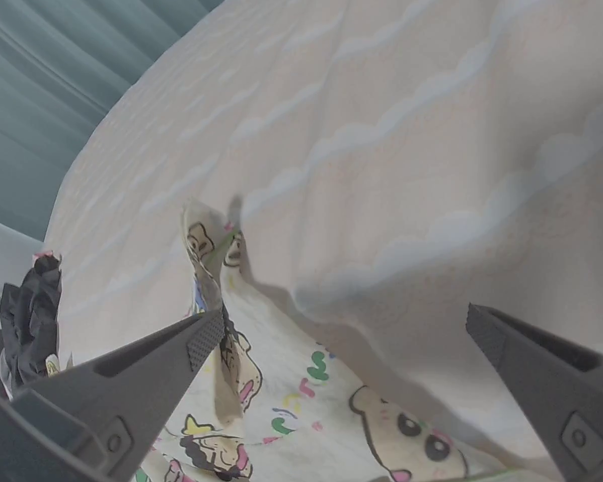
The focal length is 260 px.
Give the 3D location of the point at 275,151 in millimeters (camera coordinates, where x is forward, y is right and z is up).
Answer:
(178, -20, 62)

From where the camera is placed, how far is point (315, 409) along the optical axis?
0.307 feet

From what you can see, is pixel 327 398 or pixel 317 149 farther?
pixel 317 149

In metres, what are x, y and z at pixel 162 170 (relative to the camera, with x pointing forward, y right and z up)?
(0.299, -0.175, 0.080)

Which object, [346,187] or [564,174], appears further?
[346,187]

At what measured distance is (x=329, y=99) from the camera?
0.16 meters

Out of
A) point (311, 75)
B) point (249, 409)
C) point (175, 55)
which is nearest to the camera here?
point (249, 409)

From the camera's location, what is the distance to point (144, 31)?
2.825 feet

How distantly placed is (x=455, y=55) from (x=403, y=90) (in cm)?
3.8

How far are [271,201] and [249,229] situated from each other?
0.074ft

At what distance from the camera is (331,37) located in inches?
6.94

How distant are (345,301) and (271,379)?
47 millimetres

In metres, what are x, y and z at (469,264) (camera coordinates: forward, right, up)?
(0.093, 0.066, -0.012)

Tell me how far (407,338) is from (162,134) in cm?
40.4

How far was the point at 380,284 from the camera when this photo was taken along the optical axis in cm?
11.3

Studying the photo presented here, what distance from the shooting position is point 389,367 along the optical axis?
102 millimetres

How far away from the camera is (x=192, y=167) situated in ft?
0.83

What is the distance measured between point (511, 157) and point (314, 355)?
0.383 feet

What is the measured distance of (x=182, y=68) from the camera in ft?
1.50

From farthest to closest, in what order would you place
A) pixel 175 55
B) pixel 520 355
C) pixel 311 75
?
pixel 175 55, pixel 311 75, pixel 520 355

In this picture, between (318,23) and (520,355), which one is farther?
(318,23)

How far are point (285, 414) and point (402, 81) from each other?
180 mm

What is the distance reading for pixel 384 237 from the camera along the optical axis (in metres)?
0.12
